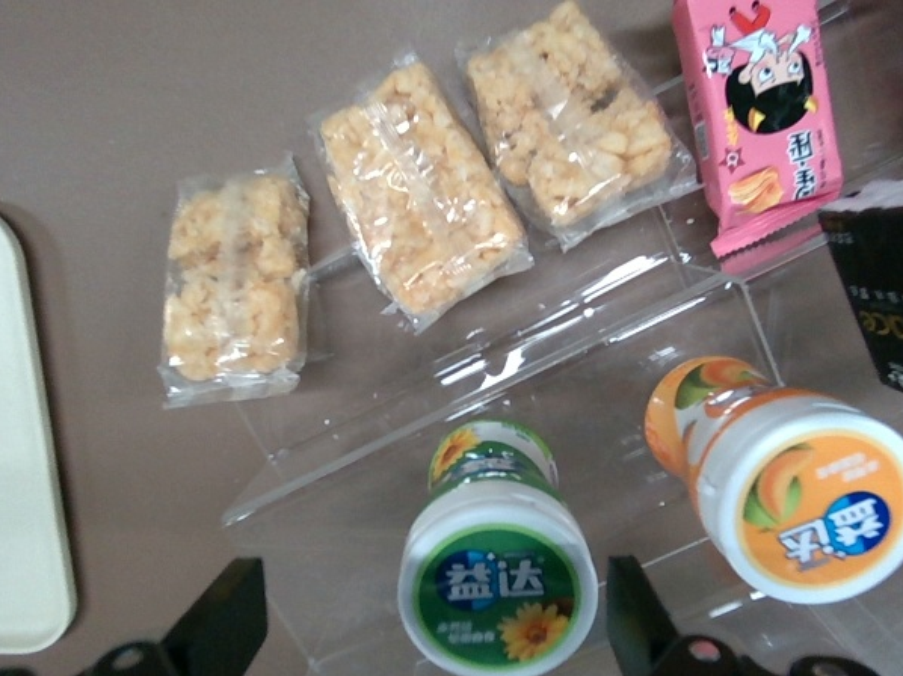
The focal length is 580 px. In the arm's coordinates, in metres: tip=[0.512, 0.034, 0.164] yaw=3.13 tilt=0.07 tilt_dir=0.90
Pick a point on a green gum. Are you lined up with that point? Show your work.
Green gum: pixel (497, 571)
Where the gripper would land: (441, 562)
Gap right in the picture ≈ 0.015 m
Gap up in the picture ≈ -0.002 m
Picture right, in the arm's axes = (cos(yaw), sin(yaw)) = (cos(3.13), sin(3.13)) = (-1.000, 0.012)
Picture up, in the arm's axes = (-sin(yaw), cos(yaw)) = (-0.012, -1.000)
Move = gap right × picture right + gap up × picture up = 0.015 × (-1.000, 0.012) + (-0.002) × (-0.012, -1.000) = (-0.015, 0.002) m
New position = tip + move = (0.512, 0.034) + (-0.015, 0.002) = (0.497, 0.036) m
Length of the move = √((-0.015)² + 0.002²) = 0.015 m
Lined up (within 0.02 m)? 0.015 < 0.02, so yes
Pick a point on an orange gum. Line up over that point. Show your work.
Orange gum: pixel (787, 476)
Where the gripper would land: (441, 562)
Gap right in the picture ≈ 0.089 m
Gap up in the picture ≈ 0.023 m
Picture right, in the arm's axes = (cos(yaw), sin(yaw)) = (cos(3.13), sin(3.13)) = (-1.000, 0.012)
Picture up, in the arm's axes = (-sin(yaw), cos(yaw)) = (-0.012, -1.000)
Move = gap right × picture right + gap up × picture up = 0.089 × (-1.000, 0.012) + 0.023 × (-0.012, -1.000) = (-0.089, -0.022) m
New position = tip + move = (0.512, 0.034) + (-0.089, -0.022) = (0.423, 0.012) m
Length of the move = √((-0.089)² + (-0.022)²) = 0.092 m
Lined up already (within 0.02 m)? 0.092 ≥ 0.02, so no
